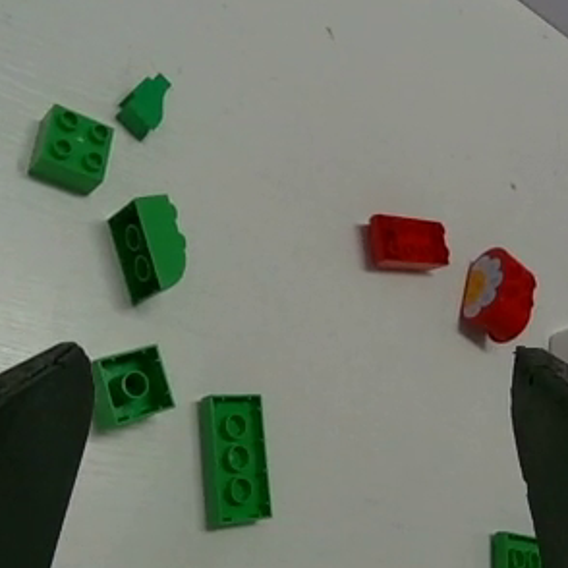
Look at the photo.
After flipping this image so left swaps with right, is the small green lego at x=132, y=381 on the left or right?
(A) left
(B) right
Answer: B
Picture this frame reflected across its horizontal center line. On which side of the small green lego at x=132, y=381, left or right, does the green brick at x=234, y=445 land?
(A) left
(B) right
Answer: B
